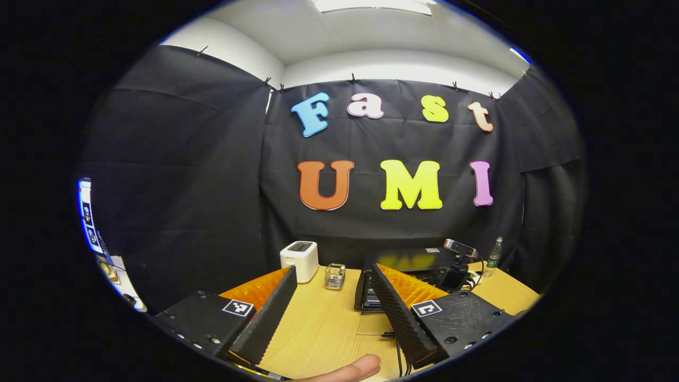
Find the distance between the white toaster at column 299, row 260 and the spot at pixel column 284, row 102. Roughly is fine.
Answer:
~114 cm
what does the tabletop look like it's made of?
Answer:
light wood
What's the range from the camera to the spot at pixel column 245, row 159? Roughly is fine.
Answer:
~81 cm
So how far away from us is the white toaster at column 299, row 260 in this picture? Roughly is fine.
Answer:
~57 cm
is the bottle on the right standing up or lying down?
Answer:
standing upright
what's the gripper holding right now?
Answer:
nothing
